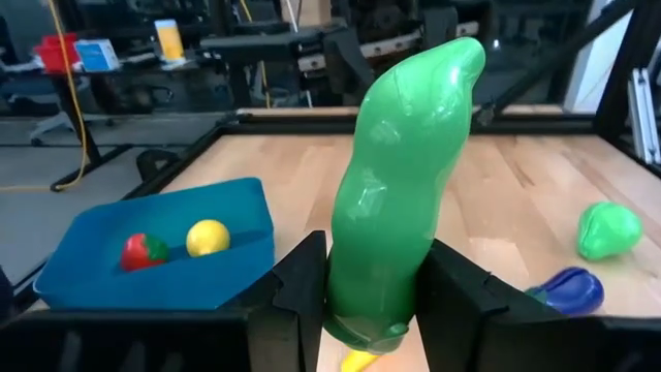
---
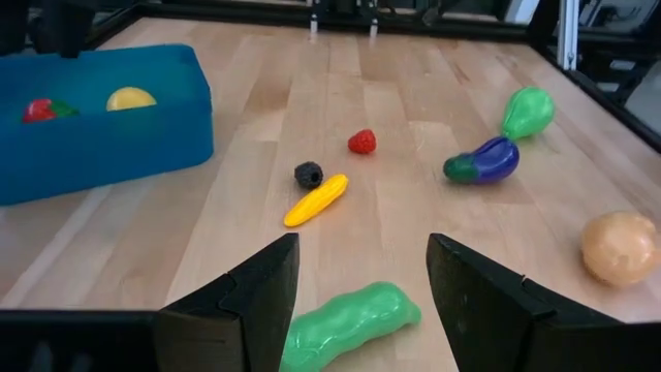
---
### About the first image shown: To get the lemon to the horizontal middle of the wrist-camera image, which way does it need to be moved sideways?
Right

